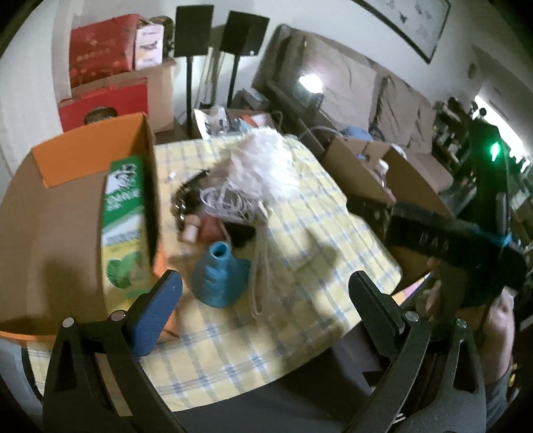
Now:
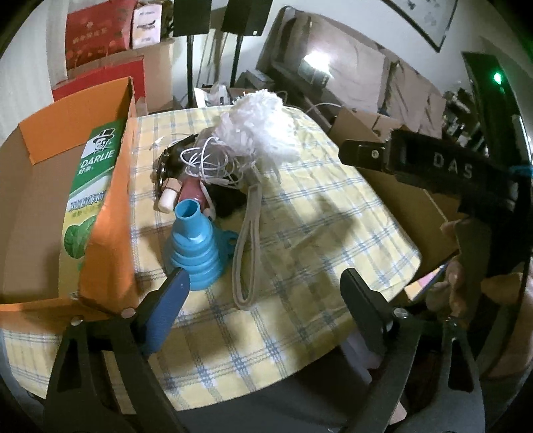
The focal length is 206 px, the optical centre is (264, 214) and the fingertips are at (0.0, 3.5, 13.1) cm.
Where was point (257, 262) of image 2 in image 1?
[267, 283]
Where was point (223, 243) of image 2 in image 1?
[240, 270]
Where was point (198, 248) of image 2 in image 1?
[225, 277]
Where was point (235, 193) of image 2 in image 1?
[247, 228]
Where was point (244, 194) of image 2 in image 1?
[254, 228]
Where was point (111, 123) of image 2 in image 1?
[129, 158]
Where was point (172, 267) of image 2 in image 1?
[204, 291]
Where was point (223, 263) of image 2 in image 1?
[241, 286]
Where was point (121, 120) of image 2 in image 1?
[139, 157]
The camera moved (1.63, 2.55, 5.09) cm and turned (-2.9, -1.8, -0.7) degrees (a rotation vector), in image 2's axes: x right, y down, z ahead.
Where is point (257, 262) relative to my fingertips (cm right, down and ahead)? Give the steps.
Same point in image 1: (267, 283)
Lens distortion: small
Corrected for the turn = (267, 283) rotated by (2.9, 1.8, 0.7) degrees = (273, 272)
Parallax in x = 273 - 257 = 16 px
Pixels from centre = 273 - 264 = 9 px
Depth = (focal length × move right - pixels from centre × move ahead) / parallax = (206 × 1.63 - 9 × 5.09) / 16 = (335.78 - 45.81) / 16 = 289.97 / 16 = 18.1 cm
Right of the camera = (x - centre x) × depth / focal length = (257 - 264) × 18.1 / 206 = -0.6 cm
Down from the camera = (y - centre y) × depth / focal length = (262 - 214) × 18.1 / 206 = 4.2 cm
From the fingertips = (right, down, depth) - fingertips = (-0.6, 4.2, 18.1) - (0.0, 3.5, 13.1) = (-0.6, 0.7, 5.0) cm
If I closed now, would that point be between the fingertips? no
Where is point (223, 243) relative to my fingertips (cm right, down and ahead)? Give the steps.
Same point in image 1: (240, 270)
Lens distortion: small
Corrected for the turn = (240, 270) rotated by (2.9, 1.8, 0.7) degrees = (246, 259)
Parallax in x = 246 - 223 = 23 px
Pixels from centre = 246 - 264 = -18 px
Depth = (focal length × move right - pixels from centre × move ahead) / parallax = (206 × 1.63 - (-18) × 5.09) / 23 = (335.78 - (-91.62)) / 23 = 427.4 / 23 = 18.6 cm
Right of the camera ≈ -3.9 cm
Down from the camera ≈ 2.7 cm
From the fingertips = (right, down, depth) - fingertips = (-3.9, 2.7, 18.6) - (0.0, 3.5, 13.1) = (-3.9, -0.8, 5.5) cm
If I closed now, would that point be between the fingertips? no
